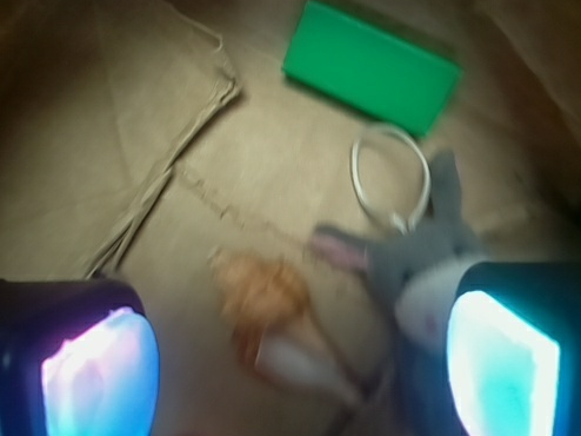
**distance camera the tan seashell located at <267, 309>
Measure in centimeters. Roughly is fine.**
Around 12 cm.

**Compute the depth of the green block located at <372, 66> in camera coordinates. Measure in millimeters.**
Around 140 mm.

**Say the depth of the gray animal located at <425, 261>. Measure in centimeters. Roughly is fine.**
Around 11 cm.

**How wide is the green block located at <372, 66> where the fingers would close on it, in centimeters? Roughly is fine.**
Around 3 cm.

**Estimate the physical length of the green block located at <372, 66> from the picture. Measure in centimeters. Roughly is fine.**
Around 6 cm.

